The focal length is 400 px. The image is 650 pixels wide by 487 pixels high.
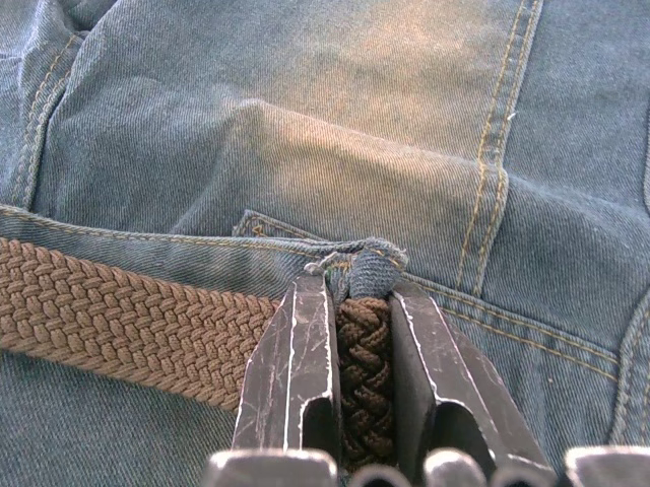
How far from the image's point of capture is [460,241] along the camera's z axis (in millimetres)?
129

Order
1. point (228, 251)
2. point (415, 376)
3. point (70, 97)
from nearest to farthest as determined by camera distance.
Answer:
point (415, 376)
point (228, 251)
point (70, 97)

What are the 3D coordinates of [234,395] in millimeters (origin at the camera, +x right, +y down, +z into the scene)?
(-22, 36, 94)

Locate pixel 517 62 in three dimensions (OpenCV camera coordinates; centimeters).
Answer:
(8.5, -7.9, 17.5)

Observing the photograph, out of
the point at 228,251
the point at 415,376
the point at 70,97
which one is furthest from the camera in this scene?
the point at 70,97

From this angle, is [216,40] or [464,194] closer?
[464,194]

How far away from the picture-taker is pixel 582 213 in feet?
0.441

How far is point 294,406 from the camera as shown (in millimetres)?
56

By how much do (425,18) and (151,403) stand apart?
0.631ft

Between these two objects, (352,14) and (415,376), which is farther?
(352,14)

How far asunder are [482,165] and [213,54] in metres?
0.124

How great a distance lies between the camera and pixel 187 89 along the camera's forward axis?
163 millimetres

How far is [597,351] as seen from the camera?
115mm

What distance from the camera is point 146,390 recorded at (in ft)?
0.341

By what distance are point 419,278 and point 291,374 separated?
7.6 cm

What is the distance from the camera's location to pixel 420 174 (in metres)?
0.145

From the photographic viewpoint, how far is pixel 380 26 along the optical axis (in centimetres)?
18.4

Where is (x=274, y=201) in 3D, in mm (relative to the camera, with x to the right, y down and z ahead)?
(-18, -14, 138)

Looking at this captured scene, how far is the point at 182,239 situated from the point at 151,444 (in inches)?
2.16

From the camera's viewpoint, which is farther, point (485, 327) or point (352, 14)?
point (352, 14)

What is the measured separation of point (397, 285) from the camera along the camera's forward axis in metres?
0.087

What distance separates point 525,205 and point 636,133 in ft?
0.216

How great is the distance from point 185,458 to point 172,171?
0.295 feet
